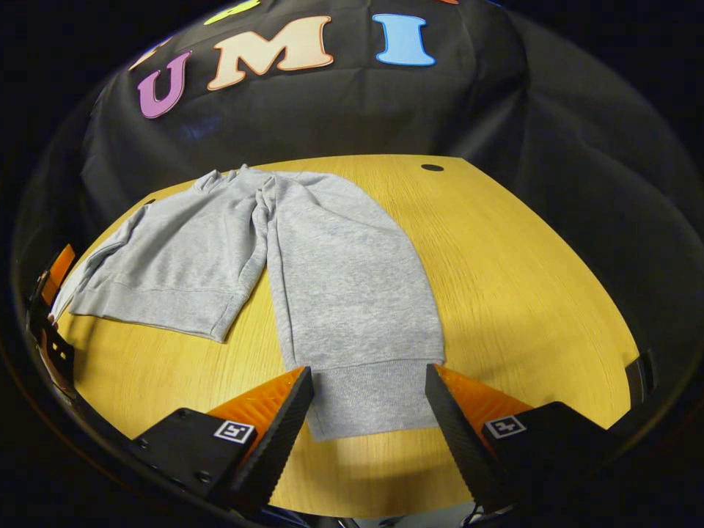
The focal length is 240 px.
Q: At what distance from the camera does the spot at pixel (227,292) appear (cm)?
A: 22.9
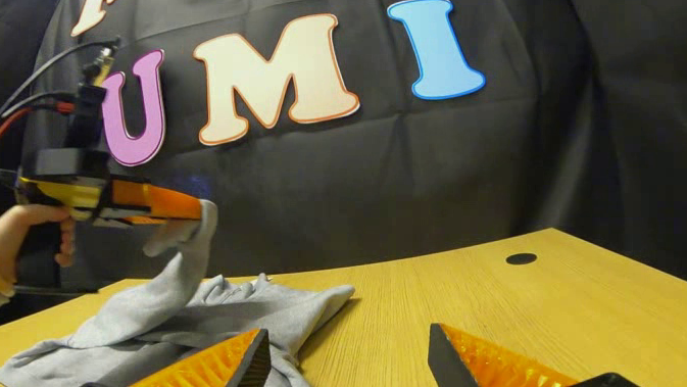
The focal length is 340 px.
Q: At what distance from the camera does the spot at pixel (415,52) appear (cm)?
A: 65.9
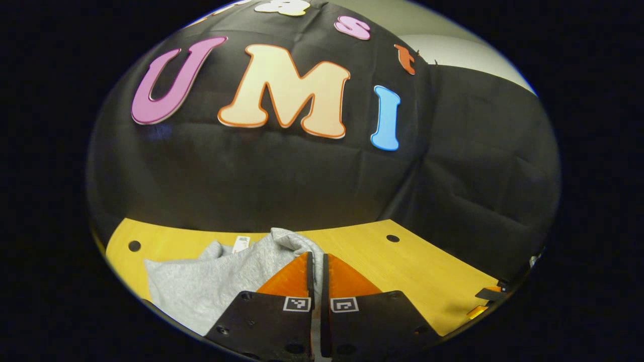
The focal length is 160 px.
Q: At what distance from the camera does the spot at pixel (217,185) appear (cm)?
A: 34.3
